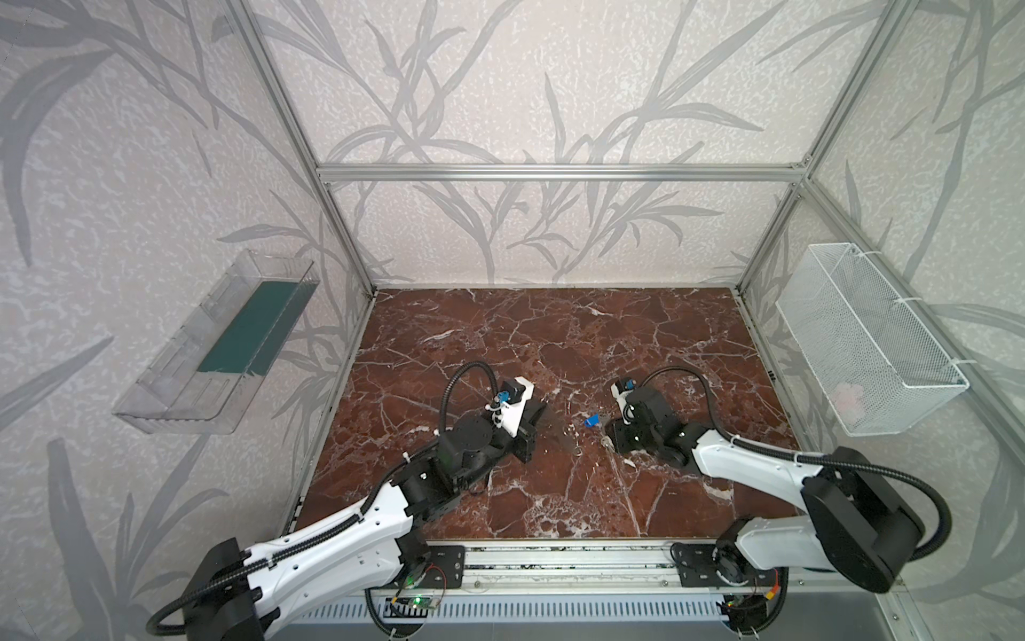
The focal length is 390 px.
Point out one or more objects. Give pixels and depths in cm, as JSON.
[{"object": "pink object in basket", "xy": [847, 395], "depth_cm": 75.6}, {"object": "small circuit board", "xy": [416, 602], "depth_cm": 72.0}, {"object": "green felt pad", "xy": [264, 323], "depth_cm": 65.8}, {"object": "aluminium base rail", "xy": [632, 565], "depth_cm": 77.0}, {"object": "white wire mesh basket", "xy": [888, 381], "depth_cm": 62.0}]
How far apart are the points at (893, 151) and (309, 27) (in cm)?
114.6
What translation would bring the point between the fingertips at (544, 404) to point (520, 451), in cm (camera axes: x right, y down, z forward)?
-4.1, 6.2, -7.6
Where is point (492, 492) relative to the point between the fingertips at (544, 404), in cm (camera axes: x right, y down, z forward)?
-11.0, 21.2, 11.2
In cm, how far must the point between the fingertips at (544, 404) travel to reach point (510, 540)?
30.0
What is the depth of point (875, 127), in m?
0.800
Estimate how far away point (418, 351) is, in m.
1.090
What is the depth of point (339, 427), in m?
0.941
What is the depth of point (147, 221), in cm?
57.1
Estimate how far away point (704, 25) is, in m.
0.759
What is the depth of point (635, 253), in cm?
119.5
